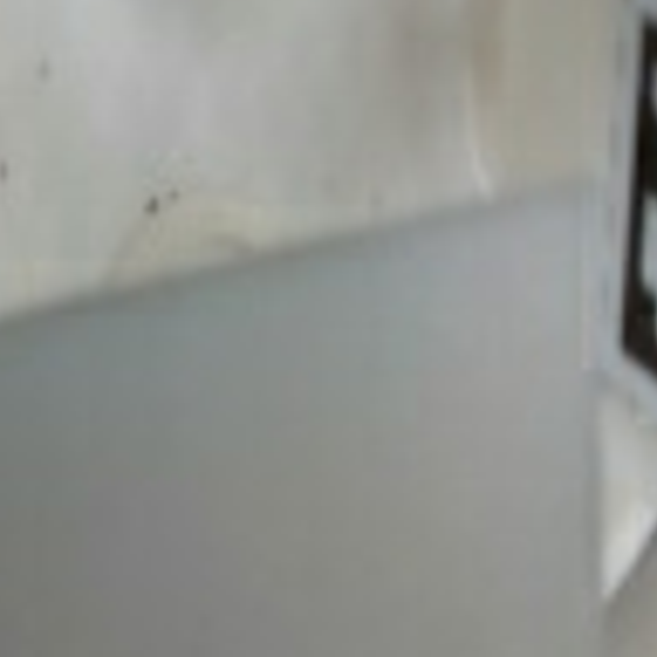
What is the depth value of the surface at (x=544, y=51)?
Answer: 12.6 centimetres from the camera.
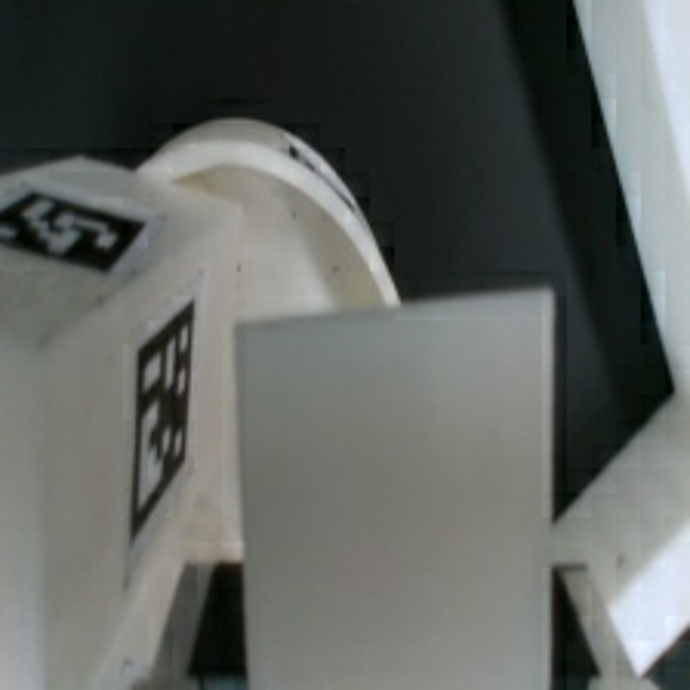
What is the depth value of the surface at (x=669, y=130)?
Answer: 12.2 centimetres from the camera.
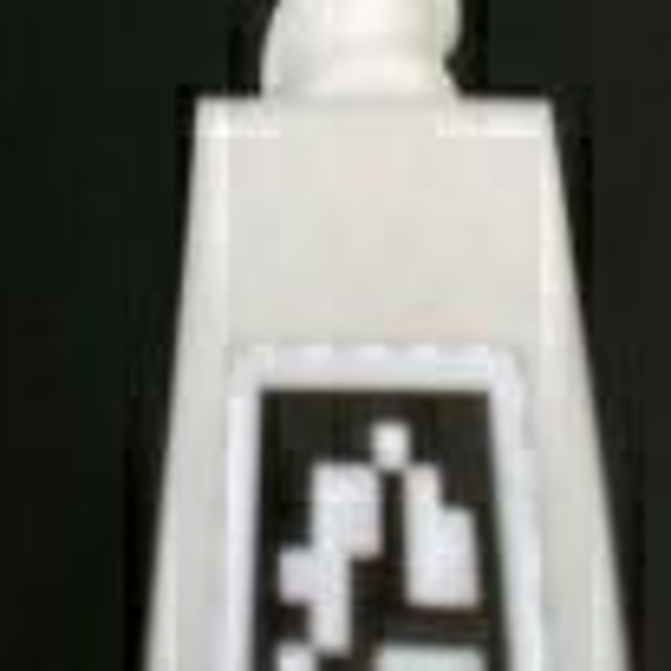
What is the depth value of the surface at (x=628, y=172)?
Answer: 15.1 centimetres from the camera.
